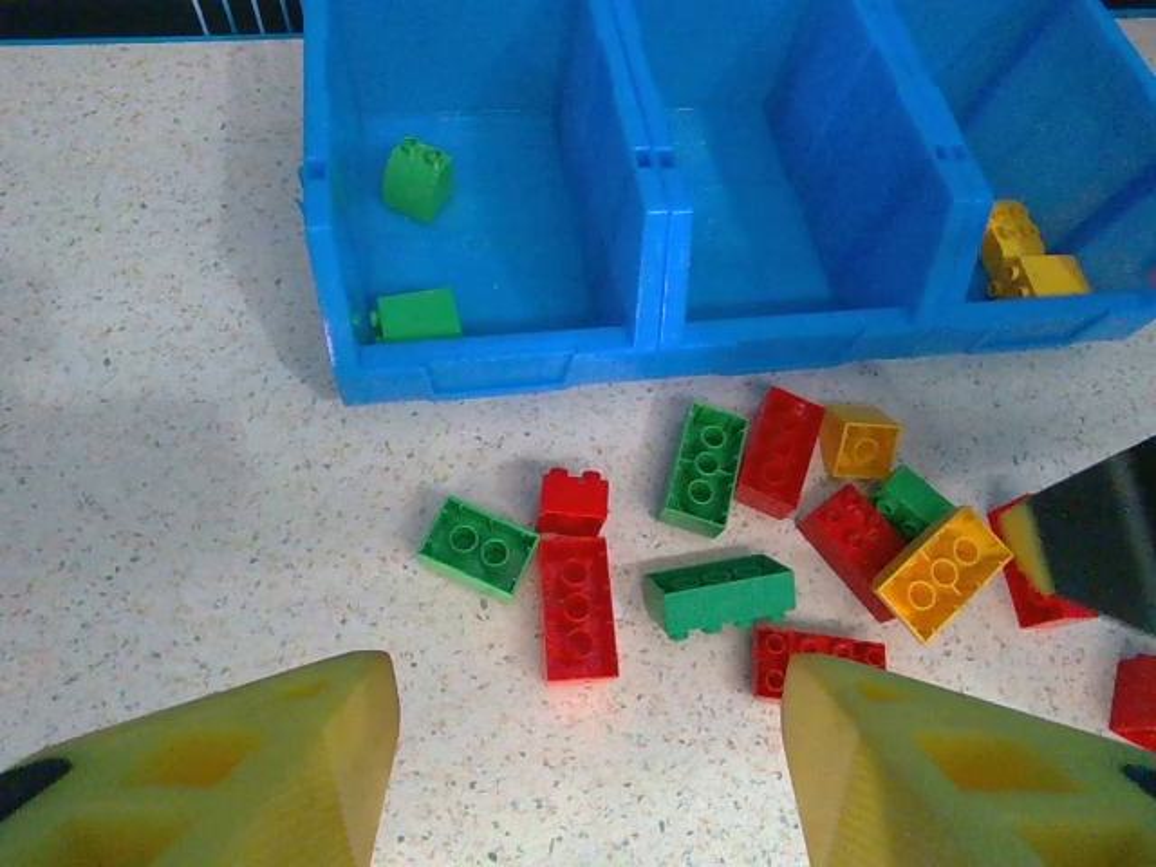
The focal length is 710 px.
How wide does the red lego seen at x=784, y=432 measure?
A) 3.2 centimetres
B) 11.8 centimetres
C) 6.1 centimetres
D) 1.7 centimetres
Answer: A)
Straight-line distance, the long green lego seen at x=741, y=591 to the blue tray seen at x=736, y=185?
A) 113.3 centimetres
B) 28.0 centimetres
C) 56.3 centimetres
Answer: B)
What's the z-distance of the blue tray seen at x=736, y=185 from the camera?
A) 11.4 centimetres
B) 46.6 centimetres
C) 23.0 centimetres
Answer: B)
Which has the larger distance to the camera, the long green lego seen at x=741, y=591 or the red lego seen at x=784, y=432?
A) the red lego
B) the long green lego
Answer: A)
